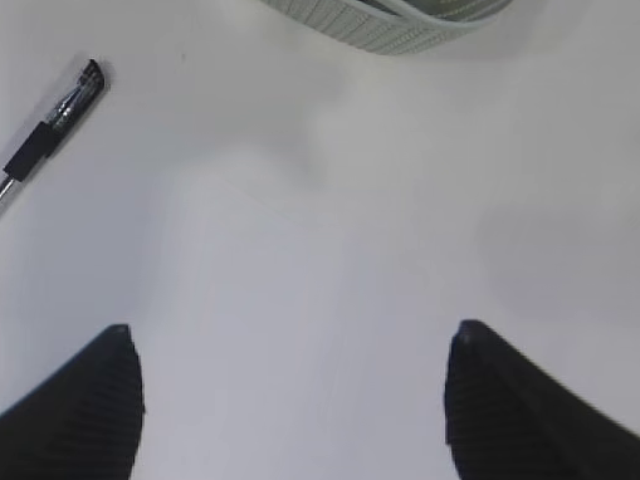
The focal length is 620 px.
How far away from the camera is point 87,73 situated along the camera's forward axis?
0.29m

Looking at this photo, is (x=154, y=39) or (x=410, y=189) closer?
(x=154, y=39)

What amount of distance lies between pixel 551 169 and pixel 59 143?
10.35 inches

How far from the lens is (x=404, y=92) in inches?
13.15

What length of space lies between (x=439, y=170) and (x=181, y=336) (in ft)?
0.53

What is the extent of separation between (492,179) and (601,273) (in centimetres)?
8.4

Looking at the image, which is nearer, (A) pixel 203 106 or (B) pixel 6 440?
(B) pixel 6 440

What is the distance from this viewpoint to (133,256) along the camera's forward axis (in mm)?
305

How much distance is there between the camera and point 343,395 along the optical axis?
0.33 meters

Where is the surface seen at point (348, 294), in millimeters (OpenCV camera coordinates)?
(15, 29, 328)

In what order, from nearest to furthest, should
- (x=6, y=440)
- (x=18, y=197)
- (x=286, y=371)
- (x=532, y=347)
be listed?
(x=6, y=440) < (x=18, y=197) < (x=286, y=371) < (x=532, y=347)

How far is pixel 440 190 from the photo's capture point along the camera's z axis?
338mm

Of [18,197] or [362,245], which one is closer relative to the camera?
[18,197]

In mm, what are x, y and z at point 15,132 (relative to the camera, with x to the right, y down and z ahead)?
(-147, -52, 293)

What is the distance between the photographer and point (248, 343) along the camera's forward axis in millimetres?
317

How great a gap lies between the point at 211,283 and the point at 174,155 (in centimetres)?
6.8

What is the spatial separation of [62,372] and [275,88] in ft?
0.80

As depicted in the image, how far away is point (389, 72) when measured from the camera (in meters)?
0.33

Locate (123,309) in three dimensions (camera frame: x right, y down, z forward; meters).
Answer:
(-0.097, 0.034, 0.304)

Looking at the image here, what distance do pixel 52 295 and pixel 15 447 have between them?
0.782 ft

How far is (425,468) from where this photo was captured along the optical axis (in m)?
0.34

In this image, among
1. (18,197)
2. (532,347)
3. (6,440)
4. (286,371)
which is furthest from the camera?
(532,347)

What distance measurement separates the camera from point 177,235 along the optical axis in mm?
309
